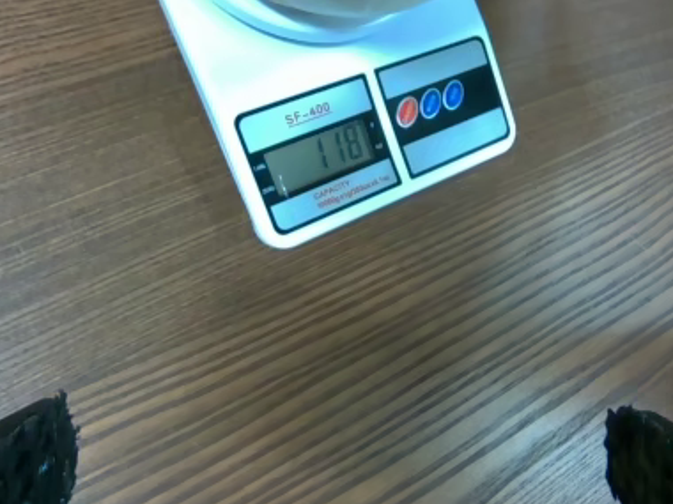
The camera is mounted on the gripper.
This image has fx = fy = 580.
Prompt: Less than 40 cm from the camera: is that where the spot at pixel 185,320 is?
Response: Yes

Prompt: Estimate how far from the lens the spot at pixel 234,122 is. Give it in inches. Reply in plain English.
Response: The camera sees the spot at pixel 234,122 at a depth of 9.6 in.

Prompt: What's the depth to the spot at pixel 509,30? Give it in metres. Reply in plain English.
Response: The depth of the spot at pixel 509,30 is 0.324 m.

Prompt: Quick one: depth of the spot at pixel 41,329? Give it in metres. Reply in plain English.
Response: The spot at pixel 41,329 appears at a camera distance of 0.233 m.

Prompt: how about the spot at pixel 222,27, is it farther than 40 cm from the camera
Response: No

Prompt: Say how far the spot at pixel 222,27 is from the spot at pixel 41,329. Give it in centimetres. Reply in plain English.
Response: The estimated distance from the spot at pixel 41,329 to the spot at pixel 222,27 is 14.4 cm.

